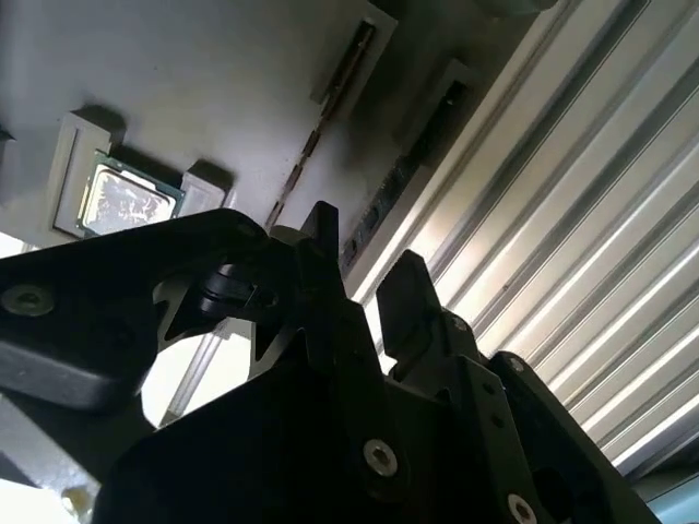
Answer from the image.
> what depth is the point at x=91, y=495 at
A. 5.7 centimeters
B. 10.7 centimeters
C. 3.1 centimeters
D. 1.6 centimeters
A. 5.7 centimeters
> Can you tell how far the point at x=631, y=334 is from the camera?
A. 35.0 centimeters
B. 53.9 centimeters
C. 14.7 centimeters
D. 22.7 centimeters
D. 22.7 centimeters
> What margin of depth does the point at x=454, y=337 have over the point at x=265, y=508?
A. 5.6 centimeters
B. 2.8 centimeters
A. 5.6 centimeters
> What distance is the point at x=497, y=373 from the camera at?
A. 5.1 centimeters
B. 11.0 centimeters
B. 11.0 centimeters
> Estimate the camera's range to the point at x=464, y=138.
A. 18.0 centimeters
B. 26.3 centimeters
A. 18.0 centimeters
